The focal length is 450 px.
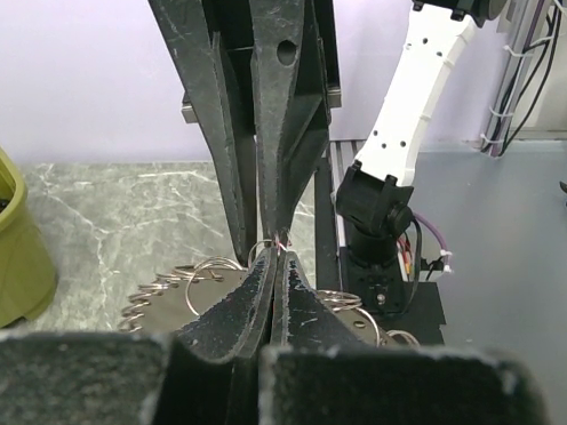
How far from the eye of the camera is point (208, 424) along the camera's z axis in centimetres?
5.2

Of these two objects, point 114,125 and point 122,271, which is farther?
point 114,125

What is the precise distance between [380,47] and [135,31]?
15.56 inches

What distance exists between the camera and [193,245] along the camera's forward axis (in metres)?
0.665

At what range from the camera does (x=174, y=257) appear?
0.649m

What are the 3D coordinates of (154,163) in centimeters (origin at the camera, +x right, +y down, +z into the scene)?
(-23.3, -8.9, 82.0)

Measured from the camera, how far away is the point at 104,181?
2.587ft

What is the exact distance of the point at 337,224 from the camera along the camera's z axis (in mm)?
685

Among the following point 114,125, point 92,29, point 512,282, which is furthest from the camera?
point 114,125

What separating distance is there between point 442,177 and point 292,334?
728 millimetres

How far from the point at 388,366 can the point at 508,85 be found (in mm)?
811

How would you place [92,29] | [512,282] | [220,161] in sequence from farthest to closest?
1. [92,29]
2. [512,282]
3. [220,161]

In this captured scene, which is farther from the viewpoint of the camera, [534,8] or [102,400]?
[534,8]

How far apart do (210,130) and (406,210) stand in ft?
1.291

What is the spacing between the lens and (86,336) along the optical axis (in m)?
0.036

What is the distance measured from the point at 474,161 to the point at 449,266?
265mm

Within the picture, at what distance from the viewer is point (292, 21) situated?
0.501 ft

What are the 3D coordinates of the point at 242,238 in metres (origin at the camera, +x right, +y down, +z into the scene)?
(-0.015, 0.010, 0.171)

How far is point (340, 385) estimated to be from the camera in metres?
0.032

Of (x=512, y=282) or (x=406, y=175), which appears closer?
(x=406, y=175)

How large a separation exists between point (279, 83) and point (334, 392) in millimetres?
140

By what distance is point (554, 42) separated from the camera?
650 mm

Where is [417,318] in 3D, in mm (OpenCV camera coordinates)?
(166, 130, 547)
